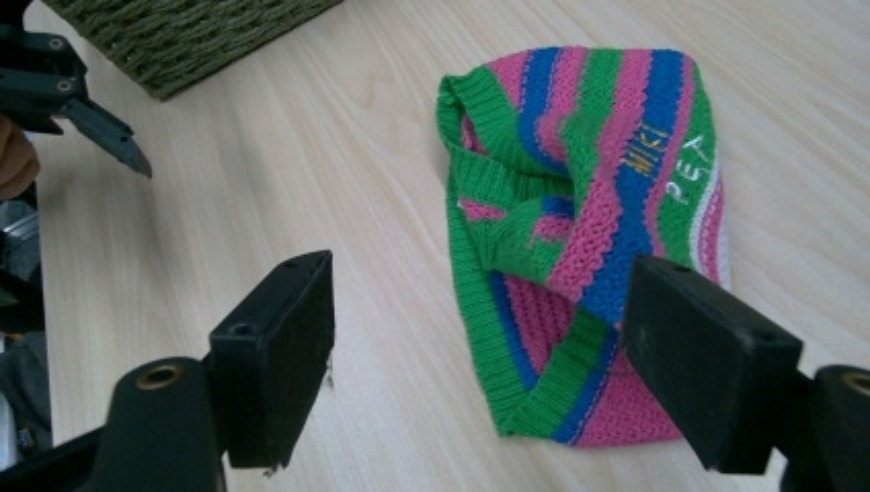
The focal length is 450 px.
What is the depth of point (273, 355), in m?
0.068
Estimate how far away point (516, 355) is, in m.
0.193
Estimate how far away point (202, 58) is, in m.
0.317
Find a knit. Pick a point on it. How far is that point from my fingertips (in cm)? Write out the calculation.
Where the fingertips would meet: pixel (469, 271), depth ≈ 11.2 cm
Knit: pixel (575, 126), depth ≈ 17.5 cm
Ahead = object depth - fingertip depth = 17.5 - 11.2 = 6.3 cm
Right of the fingertips ≈ 4.7 cm
Down from the fingertips ≈ -5.4 cm
Total distance = sqrt(ahead^2 + right^2 + down^2) = sqrt(6.3^2 + 4.7^2 + (-5.4)^2) = 9.5 cm
